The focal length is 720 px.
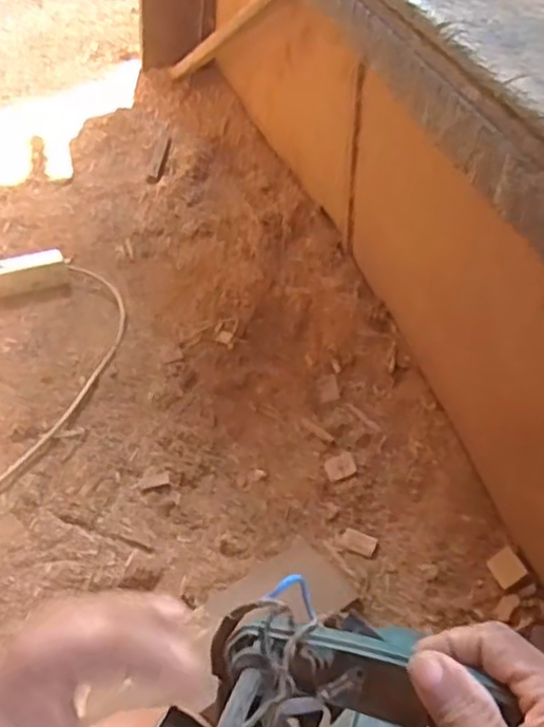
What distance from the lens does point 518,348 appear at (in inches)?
31.02

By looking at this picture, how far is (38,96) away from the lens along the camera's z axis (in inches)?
82.19

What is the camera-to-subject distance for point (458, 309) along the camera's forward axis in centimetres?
93.6

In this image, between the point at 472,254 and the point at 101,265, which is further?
the point at 101,265

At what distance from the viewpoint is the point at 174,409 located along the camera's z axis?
1.137 meters

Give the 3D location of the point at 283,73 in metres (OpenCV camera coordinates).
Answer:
(0.023, -0.584, 1.470)

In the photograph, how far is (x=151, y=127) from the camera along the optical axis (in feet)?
6.095

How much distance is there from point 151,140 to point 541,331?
4.359 feet

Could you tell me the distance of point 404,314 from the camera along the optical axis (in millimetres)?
1142

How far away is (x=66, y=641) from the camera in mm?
214

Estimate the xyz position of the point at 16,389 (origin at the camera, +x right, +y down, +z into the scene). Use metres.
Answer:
(-0.410, 0.043, 1.170)

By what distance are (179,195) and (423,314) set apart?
785 mm

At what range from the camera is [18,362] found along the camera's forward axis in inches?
48.38

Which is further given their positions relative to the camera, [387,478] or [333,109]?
[333,109]

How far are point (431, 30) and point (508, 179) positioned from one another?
16.2 centimetres

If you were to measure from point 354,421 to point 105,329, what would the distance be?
0.486 metres

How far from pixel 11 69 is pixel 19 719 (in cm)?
238.4

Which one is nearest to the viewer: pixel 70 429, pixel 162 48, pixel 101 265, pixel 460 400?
pixel 460 400

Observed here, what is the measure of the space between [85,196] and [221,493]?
949 mm

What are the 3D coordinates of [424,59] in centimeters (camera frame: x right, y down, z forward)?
(12.6, -25.1, 60.0)

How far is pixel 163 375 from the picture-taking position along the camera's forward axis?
1.191m

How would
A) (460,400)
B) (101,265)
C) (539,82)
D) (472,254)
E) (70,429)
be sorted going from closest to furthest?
1. (539,82)
2. (472,254)
3. (460,400)
4. (70,429)
5. (101,265)

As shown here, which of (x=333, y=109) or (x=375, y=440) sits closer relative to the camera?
(x=375, y=440)
